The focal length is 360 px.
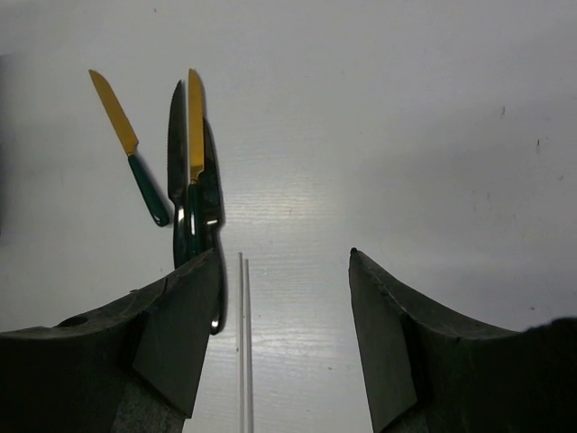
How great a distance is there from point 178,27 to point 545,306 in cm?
41.2

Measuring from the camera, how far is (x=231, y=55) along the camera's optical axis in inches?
13.40

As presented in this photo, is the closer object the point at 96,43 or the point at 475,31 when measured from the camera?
the point at 475,31

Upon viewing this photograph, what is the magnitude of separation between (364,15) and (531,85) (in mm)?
148

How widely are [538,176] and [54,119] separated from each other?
0.480 m

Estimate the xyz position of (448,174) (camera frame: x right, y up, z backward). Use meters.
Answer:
(0.123, 0.032, -0.283)

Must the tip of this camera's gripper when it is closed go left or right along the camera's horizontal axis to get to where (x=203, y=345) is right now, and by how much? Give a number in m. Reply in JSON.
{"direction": "left", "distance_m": 0.027}

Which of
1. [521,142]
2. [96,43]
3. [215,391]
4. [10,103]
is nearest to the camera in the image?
[521,142]

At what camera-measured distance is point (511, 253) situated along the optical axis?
0.268 m

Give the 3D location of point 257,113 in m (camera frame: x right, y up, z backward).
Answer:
(-0.036, 0.095, -0.330)

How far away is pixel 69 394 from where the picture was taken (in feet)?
0.186

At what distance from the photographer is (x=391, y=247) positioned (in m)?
0.291

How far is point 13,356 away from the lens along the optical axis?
0.147ft

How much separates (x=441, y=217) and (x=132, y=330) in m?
0.259

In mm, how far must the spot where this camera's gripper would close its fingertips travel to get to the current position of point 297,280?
166

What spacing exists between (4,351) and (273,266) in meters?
0.275

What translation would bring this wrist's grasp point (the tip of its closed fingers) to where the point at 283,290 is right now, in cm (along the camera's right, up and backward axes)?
(-0.6, -4.9, -16.4)

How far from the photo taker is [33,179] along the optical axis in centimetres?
39.6

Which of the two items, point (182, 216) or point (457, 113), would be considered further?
point (182, 216)

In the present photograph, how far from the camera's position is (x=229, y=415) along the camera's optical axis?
320mm

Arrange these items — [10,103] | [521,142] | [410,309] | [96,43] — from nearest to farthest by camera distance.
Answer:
[410,309] < [521,142] < [96,43] < [10,103]

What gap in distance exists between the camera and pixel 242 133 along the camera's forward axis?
33.2 cm

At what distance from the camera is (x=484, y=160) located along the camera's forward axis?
10.88 inches

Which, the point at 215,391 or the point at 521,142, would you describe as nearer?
the point at 521,142

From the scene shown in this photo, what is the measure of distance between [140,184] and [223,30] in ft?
0.564

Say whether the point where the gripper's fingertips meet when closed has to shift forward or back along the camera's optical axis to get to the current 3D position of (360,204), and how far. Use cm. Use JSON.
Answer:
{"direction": "forward", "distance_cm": 15.1}

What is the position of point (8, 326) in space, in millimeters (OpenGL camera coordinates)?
(-324, -126, -394)
